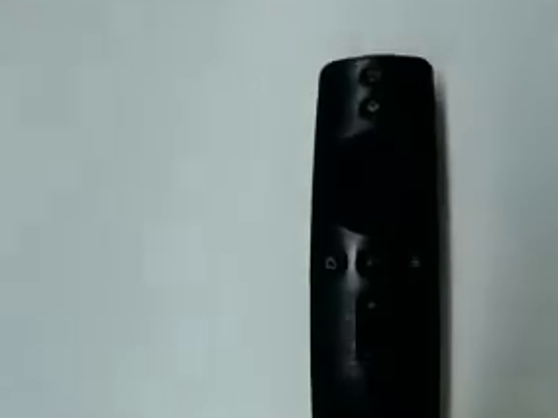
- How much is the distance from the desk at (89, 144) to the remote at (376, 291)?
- 147 millimeters or so.
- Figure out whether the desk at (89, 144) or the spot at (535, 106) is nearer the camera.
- That's the spot at (535, 106).
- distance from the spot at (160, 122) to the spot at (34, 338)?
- It comes to 117 millimeters.
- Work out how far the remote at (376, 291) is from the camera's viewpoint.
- 106 millimeters from the camera.
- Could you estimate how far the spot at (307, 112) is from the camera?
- Roughly 149 millimeters.
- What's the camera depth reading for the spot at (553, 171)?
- 119 millimeters, roughly.
